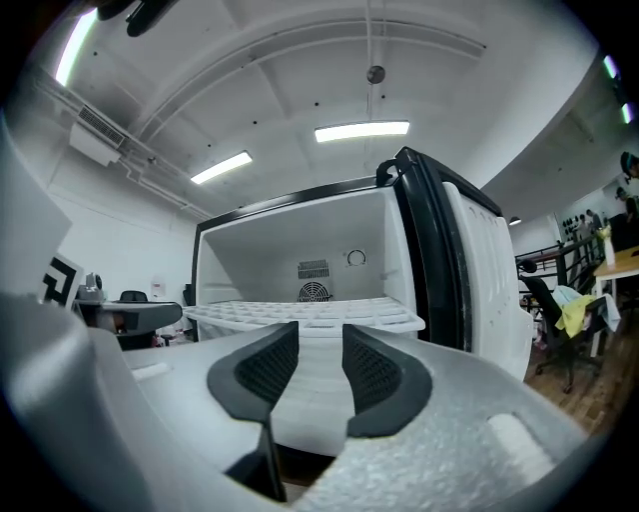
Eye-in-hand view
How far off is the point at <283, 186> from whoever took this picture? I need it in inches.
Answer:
145.1 inches
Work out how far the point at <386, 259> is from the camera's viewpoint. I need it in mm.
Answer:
237 millimeters
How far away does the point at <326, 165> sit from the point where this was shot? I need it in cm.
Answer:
310.5 centimeters
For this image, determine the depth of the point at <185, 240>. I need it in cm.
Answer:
273.6 centimeters
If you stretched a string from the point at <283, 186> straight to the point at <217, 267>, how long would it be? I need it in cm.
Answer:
384.6 centimeters
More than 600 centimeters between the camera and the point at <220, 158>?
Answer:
no
